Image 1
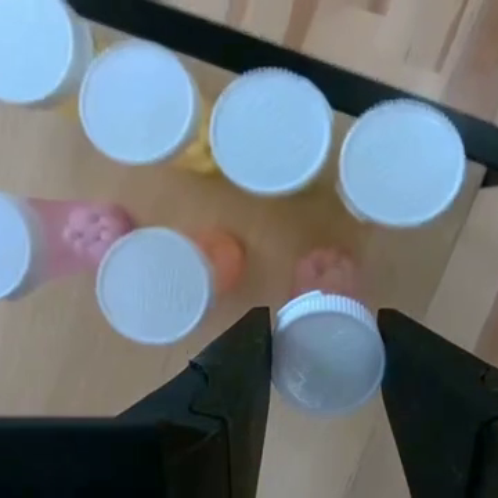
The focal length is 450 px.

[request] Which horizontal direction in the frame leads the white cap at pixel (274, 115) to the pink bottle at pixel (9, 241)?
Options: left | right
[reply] left
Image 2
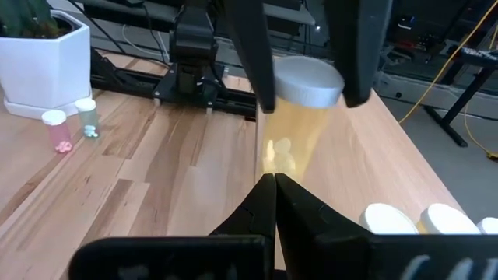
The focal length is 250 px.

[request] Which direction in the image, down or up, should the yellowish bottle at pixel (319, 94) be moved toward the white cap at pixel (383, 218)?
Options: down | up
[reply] down
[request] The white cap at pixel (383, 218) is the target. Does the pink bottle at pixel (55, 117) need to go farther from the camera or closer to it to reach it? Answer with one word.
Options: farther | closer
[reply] closer
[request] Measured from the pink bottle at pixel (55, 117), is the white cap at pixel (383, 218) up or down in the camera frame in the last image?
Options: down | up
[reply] down
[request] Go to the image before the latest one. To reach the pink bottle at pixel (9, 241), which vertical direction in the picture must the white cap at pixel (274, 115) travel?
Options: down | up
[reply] down
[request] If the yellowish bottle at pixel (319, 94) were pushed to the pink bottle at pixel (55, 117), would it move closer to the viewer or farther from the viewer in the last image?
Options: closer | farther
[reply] farther
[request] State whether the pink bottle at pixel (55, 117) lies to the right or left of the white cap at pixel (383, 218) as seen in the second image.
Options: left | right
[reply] left
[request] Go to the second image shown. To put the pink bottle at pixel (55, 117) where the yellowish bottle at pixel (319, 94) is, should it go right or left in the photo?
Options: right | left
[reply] right
